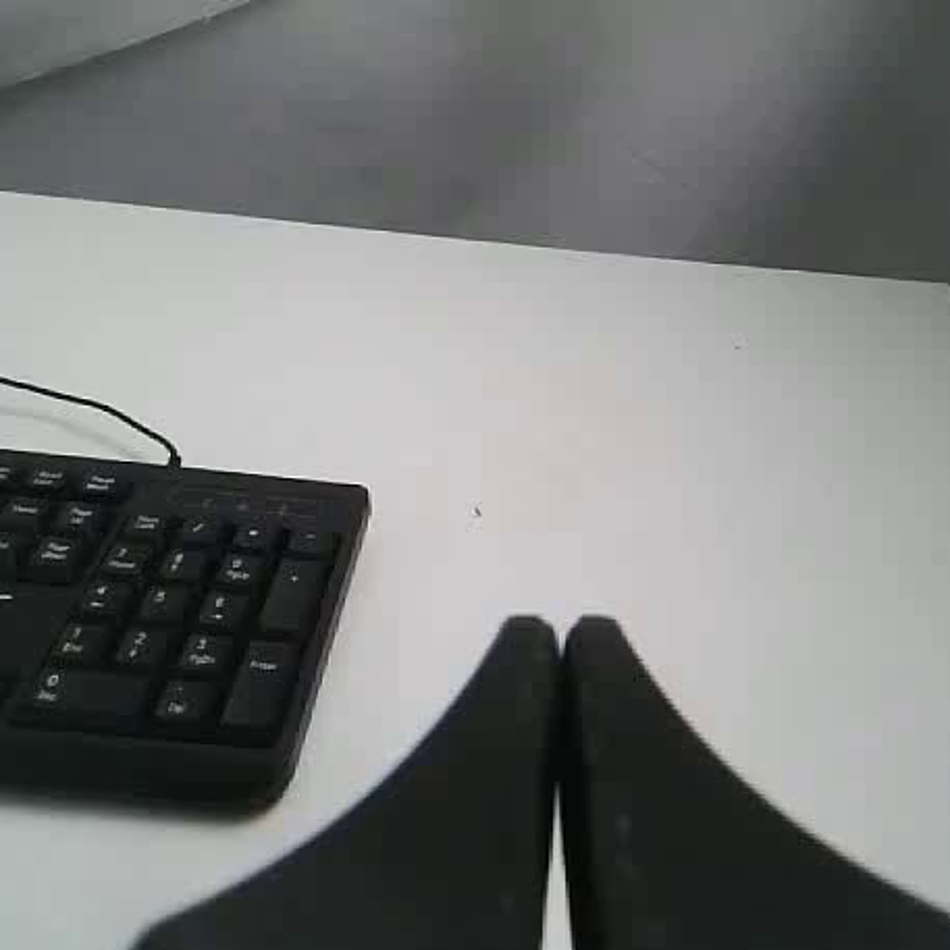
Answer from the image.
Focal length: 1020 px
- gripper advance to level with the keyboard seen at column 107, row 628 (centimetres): 19
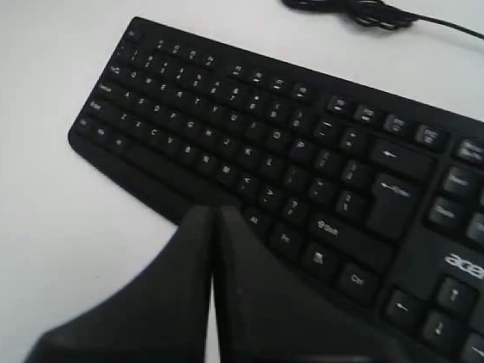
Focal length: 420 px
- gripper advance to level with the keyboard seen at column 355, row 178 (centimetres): 14
